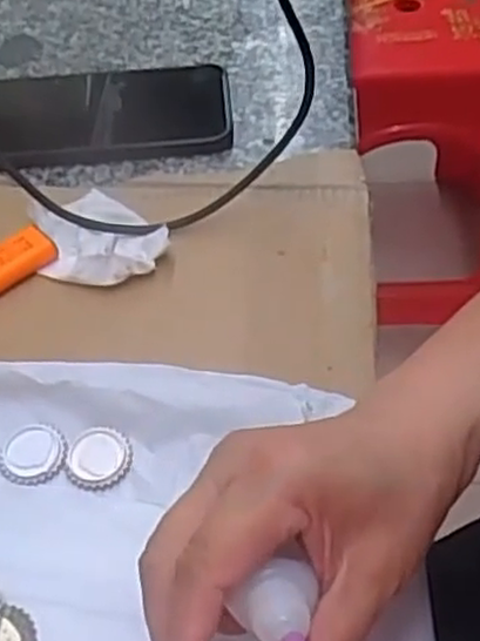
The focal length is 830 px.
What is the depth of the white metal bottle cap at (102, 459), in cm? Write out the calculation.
Edges: (65, 460), (132, 459)
Real size ≈ 2.9 cm
Size in pixels = sqrt((132 - 65)^2 + (460 - 459)^2) = 67 px
Distance from the camera = focal length * real size / size in pixels = 830 * 2.9 / 67 = 35.9 cm
